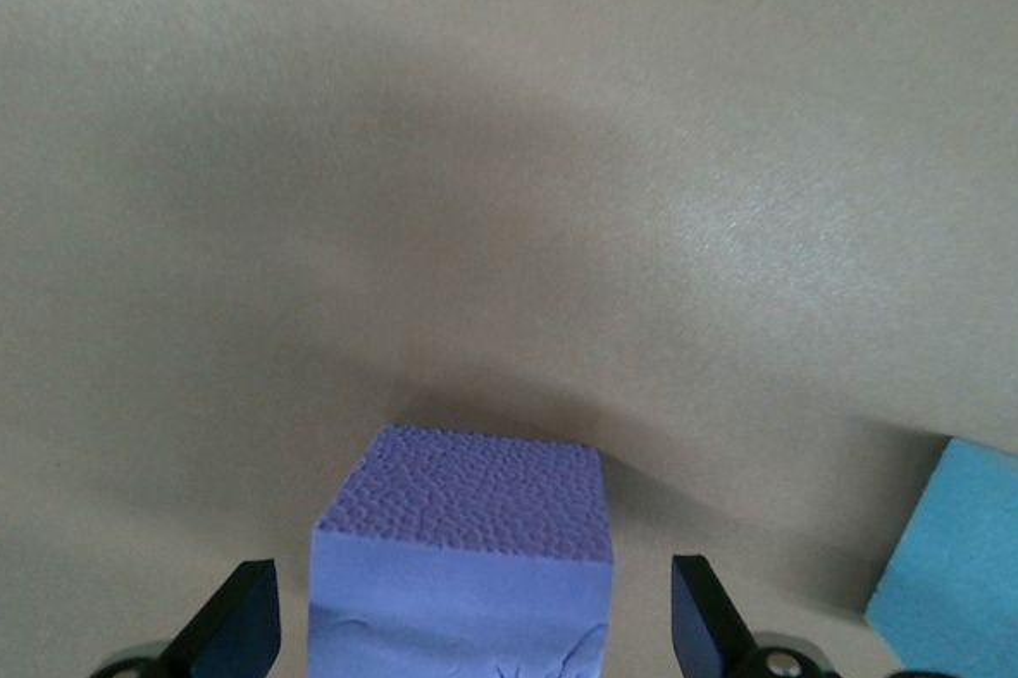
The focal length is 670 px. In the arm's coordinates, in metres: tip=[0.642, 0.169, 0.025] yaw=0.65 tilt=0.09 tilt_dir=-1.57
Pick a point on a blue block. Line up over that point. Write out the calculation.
Blue block: at (979, 582)
Spot straight below the gripper: (475, 568)
Gap right in the image ≈ 0.122 m
Gap up in the image ≈ -0.003 m
Image right, in the arm's axes = (cos(yaw), sin(yaw)) = (cos(0.65), sin(0.65)) = (0.796, 0.605)
Image up, in the arm's axes = (-sin(yaw), cos(yaw)) = (-0.605, 0.796)
Move = gap right · image right + gap up · image up = 0.122 · (0.796, 0.605) + (-0.003) · (-0.605, 0.796) = (0.099, 0.071) m
Target = tip + move = (0.642, 0.169) + (0.099, 0.071) = (0.741, 0.240) m
Length of the move = √(0.099² + 0.071²) = 0.122 m
Lined up before the move (within 0.02 m)? 0.122 ≥ 0.02, so no
